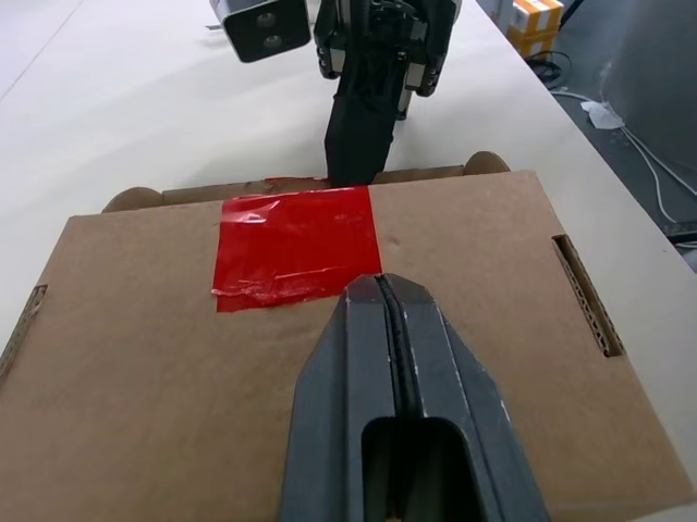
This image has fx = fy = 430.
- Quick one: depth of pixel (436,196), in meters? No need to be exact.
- It's about 0.12 m away.
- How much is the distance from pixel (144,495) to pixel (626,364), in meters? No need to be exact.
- 0.10 m
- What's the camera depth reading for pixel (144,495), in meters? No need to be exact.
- 0.08 m.
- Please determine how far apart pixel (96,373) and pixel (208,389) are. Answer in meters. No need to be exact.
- ~0.03 m
